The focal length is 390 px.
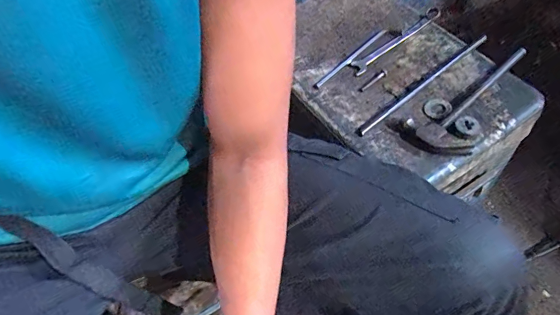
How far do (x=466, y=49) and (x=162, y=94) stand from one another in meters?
0.584

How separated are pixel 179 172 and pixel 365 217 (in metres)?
0.194

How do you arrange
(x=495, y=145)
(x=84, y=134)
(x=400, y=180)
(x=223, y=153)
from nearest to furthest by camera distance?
(x=84, y=134) < (x=223, y=153) < (x=400, y=180) < (x=495, y=145)

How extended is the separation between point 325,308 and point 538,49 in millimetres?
1174

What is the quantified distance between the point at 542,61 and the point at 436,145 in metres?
1.049

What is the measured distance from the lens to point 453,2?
1168 millimetres

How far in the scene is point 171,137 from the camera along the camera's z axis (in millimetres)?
330

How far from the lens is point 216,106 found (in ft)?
1.108

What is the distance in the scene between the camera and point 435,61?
67.7 centimetres

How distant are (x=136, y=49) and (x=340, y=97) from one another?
448 mm

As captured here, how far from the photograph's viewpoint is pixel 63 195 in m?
0.338

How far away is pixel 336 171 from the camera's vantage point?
41.0 cm

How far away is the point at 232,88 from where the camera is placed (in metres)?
0.327

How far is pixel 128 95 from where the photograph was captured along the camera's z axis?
276 millimetres

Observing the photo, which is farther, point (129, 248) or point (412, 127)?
point (412, 127)

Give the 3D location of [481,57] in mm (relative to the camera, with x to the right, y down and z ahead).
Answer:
(358, -176, 658)

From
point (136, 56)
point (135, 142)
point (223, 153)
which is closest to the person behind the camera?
point (136, 56)

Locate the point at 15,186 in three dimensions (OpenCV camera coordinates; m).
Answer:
(-0.186, 0.022, 0.304)

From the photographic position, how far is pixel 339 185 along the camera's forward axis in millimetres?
403

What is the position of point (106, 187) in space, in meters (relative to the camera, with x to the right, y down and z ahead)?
(-0.145, 0.026, 0.352)

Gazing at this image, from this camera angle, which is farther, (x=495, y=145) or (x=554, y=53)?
(x=554, y=53)

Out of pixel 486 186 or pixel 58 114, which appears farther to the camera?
pixel 486 186

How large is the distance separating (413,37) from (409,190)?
442mm
